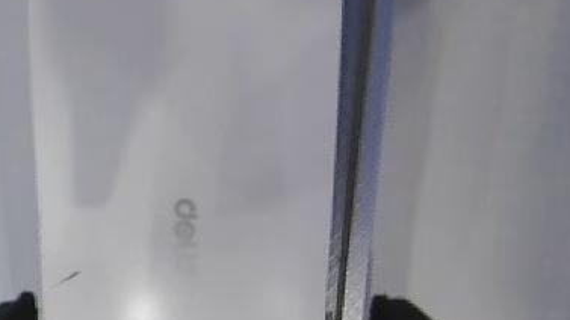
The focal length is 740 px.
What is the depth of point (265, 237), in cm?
15.6
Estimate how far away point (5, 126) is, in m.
0.182
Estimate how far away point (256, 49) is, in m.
0.146
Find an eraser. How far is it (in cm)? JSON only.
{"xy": [180, 190], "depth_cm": 15.3}
